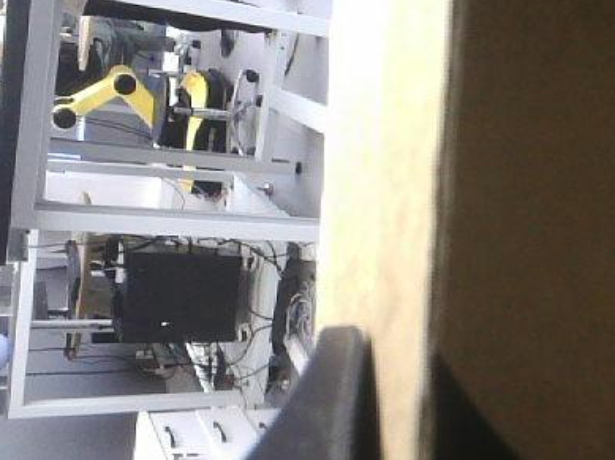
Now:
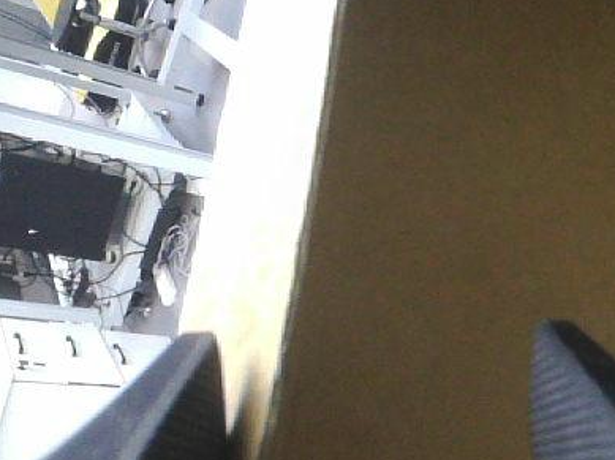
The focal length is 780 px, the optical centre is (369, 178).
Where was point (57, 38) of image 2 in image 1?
[157, 136]
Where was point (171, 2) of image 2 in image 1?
[255, 80]
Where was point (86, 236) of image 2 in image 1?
[215, 319]
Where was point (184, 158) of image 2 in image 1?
[293, 227]
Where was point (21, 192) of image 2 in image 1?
[148, 287]
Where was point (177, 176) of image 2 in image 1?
[290, 245]
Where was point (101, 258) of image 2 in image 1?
[234, 338]
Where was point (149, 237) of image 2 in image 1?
[274, 310]
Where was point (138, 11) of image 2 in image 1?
[226, 96]
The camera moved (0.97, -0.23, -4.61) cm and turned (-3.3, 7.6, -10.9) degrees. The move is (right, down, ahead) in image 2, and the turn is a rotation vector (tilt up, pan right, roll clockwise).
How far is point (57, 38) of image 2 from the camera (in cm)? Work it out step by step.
Match in image 1: (157, 136)
Lens distortion: small
With the camera's turn undone = (157, 136) rotated by (3.3, -7.6, 10.9) degrees = (57, 36)
Shift in y = 36 − 38 = -2 px, too small to triangulate
Depth by eye ≈ 348.2 cm
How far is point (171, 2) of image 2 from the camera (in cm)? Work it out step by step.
Match in image 1: (255, 80)
Lens distortion: small
With the camera's turn undone = (255, 80) rotated by (3.3, -7.6, 10.9) degrees = (172, 0)
Shift in y = 0 − 2 = -2 px, too small to triangulate
Depth by eye ≈ 347.2 cm
